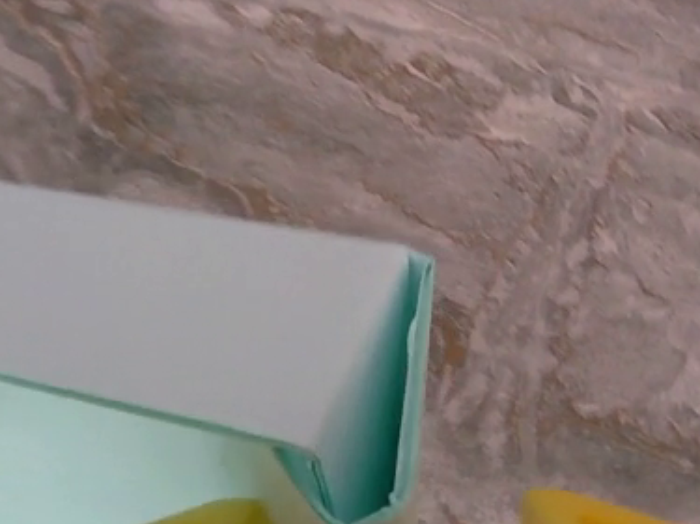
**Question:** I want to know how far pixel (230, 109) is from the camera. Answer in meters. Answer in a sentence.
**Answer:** The depth is 0.339 m.

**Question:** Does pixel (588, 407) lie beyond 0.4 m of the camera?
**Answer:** no

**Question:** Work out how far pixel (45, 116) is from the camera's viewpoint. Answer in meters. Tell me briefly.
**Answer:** 0.325 m, roughly.

